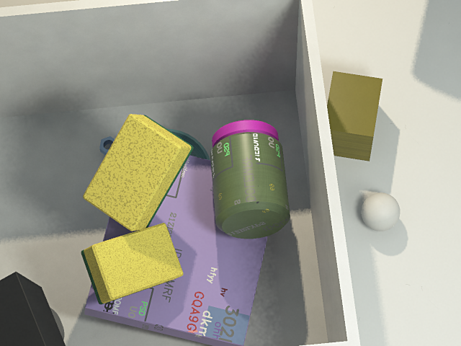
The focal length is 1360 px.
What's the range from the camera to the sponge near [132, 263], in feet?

4.5 feet.

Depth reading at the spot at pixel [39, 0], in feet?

5.4 feet.

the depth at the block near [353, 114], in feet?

4.9 feet.

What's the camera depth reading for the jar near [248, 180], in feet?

4.6 feet.

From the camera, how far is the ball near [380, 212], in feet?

4.8 feet.

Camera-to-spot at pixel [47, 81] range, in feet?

5.0 feet.

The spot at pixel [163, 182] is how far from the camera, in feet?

4.5 feet.

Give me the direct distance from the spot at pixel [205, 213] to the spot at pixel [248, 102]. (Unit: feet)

0.6 feet.

